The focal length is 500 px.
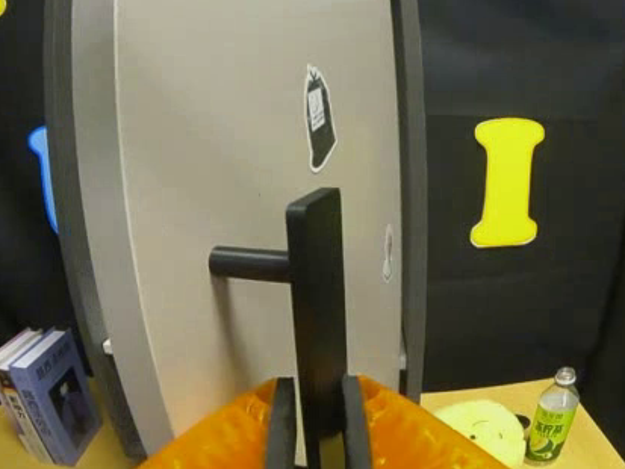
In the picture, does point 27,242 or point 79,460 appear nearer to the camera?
point 79,460

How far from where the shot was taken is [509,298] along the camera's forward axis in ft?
3.377

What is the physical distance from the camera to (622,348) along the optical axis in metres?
0.998

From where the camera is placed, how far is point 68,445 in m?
0.683

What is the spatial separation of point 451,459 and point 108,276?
0.318 feet

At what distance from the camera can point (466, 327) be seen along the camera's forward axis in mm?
1053

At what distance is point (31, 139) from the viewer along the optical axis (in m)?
0.883

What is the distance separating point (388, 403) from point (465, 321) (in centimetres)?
98.4

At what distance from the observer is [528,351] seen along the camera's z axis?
1.066m

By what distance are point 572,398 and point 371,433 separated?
0.673 metres

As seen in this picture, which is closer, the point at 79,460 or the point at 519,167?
the point at 79,460

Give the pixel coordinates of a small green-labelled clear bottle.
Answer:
[551,416]

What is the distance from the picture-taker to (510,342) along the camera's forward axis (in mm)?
1061

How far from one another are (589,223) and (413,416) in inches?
40.29

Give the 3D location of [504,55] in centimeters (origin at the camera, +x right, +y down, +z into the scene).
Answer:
(38.8, -40.2, 87.9)

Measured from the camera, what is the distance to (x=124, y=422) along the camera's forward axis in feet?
1.840

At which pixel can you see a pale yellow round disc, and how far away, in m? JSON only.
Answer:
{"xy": [485, 431], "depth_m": 0.705}

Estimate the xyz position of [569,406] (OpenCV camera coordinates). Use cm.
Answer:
(37.6, 30.7, 63.0)

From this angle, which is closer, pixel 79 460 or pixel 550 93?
pixel 79 460
